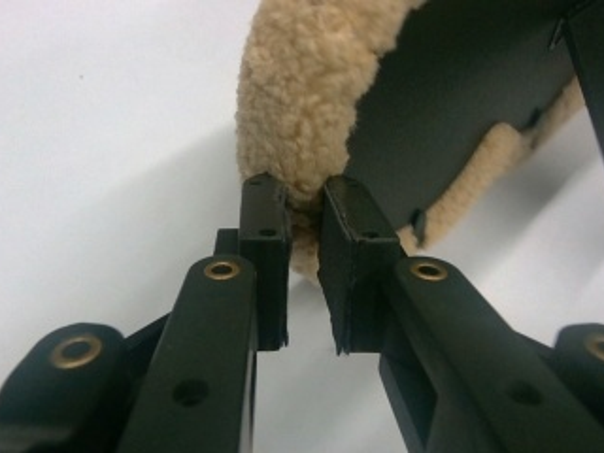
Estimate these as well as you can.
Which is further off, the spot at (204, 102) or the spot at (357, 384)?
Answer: The spot at (204, 102)
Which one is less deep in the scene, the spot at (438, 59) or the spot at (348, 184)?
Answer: The spot at (348, 184)
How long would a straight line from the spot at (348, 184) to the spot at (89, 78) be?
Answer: Approximately 17.7 cm
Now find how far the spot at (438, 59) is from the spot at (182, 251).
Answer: Approximately 11.7 cm
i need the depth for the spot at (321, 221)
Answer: Approximately 10.4 cm
